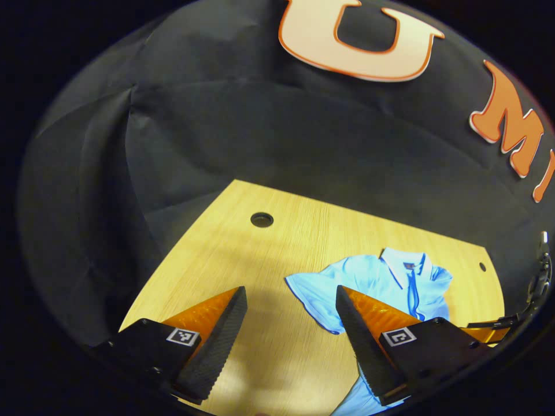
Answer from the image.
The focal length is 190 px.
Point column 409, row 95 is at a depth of 0.224 metres.
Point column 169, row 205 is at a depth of 0.469 metres.
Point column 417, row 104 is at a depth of 0.229 metres.
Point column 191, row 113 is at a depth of 0.346 metres.
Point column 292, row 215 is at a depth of 0.462 metres.
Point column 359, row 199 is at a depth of 0.447 metres.
